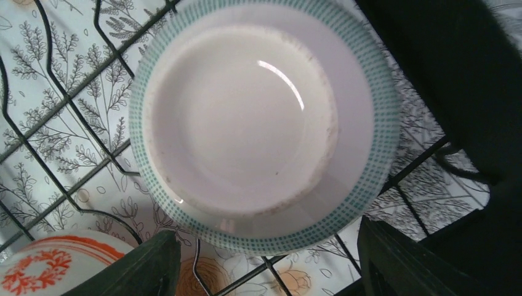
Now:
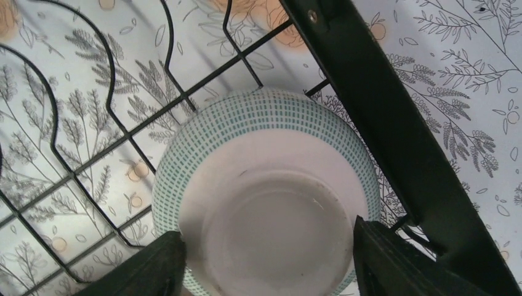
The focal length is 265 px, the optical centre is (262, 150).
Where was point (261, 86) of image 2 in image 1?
hidden
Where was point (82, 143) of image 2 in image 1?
[100, 95]
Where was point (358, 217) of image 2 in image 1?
on the gripper
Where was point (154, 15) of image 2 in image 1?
out of view
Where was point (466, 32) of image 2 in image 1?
out of view
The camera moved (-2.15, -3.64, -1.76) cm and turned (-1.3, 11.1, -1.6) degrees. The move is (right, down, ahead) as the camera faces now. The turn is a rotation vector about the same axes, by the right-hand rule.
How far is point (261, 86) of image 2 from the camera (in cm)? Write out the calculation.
In image 1: hidden, so can't triangulate
Estimated depth ≈ 16.0 cm
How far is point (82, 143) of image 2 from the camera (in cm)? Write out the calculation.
In image 1: (100, 95)
Lens distortion: small
Without the rotation = (100, 95) rotated by (1.3, -11.1, 1.6) degrees = (20, 73)
Parallax in y = 73 − 143 = -70 px
Pixels from centre = 73 − 150 = -77 px
Depth = (focal length × move down − pixels from centre × move ahead) / parallax = (265 × (-3.64) − (-77) × (-1.76)) / (-70) = (-964.6 − 135.52) / (-70) = -1100.12 / (-70) = 15.7 cm
